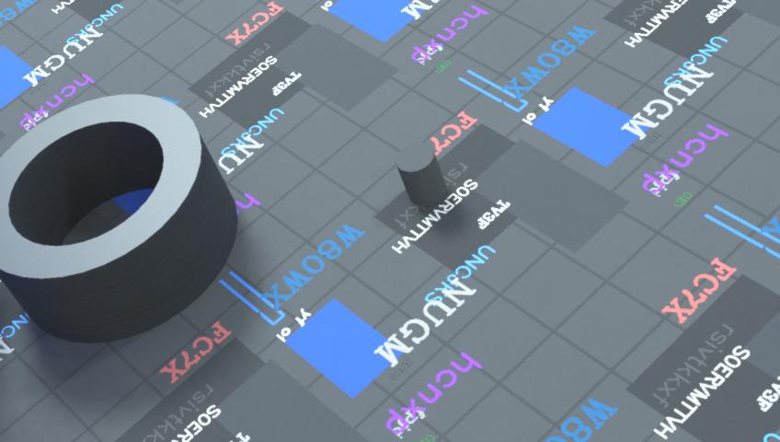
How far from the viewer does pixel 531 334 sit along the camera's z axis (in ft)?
1.93

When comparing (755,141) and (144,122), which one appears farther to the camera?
(144,122)

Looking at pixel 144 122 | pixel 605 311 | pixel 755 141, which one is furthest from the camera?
pixel 144 122

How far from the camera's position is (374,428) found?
0.58 m

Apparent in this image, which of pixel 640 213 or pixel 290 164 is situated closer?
pixel 640 213

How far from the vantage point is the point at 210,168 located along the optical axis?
654mm

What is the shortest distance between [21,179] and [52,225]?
3.4cm

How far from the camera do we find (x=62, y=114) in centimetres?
69.1

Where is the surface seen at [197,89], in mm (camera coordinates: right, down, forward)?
(-101, -69, 752)

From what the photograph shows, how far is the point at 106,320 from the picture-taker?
25.18 inches

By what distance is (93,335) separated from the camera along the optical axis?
25.51 inches

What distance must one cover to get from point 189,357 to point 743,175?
0.25m

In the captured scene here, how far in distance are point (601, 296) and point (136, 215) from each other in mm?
204

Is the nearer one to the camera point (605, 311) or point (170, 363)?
point (605, 311)

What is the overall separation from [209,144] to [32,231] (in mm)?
100

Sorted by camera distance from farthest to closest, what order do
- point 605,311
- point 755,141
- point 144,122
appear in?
point 144,122, point 755,141, point 605,311

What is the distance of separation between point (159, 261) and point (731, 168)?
0.25m

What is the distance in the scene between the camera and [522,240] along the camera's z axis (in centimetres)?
62.3

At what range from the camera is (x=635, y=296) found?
587 millimetres

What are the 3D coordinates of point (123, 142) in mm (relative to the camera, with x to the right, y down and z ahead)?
(-128, -38, 687)

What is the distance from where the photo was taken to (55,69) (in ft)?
2.62

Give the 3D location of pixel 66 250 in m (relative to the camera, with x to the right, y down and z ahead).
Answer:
(-0.141, 0.013, 0.627)

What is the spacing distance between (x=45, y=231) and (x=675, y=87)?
0.31 meters
